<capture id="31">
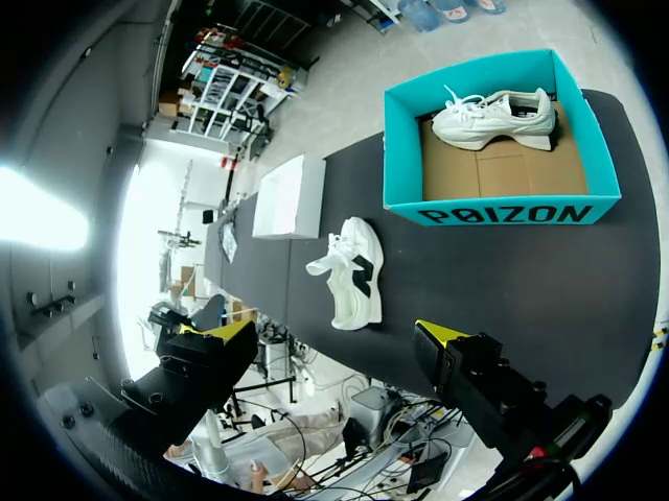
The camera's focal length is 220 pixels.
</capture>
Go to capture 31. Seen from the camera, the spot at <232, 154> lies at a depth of 4.4 m.
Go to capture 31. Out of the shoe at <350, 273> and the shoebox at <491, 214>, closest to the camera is the shoebox.
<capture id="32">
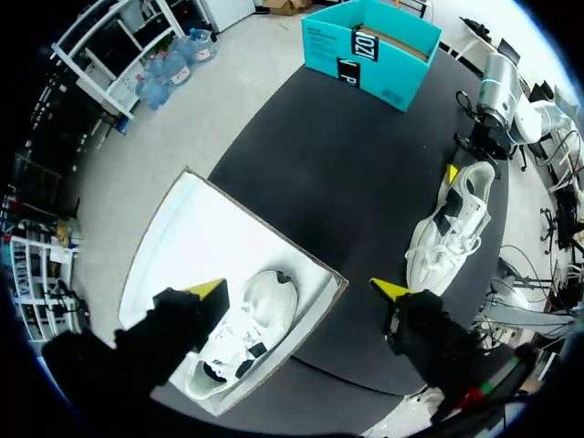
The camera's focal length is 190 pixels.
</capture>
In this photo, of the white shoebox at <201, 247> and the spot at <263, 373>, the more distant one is the white shoebox at <201, 247>.
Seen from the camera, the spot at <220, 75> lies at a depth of 1.4 m.
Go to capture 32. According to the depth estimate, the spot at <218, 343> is 0.2 m from the camera.
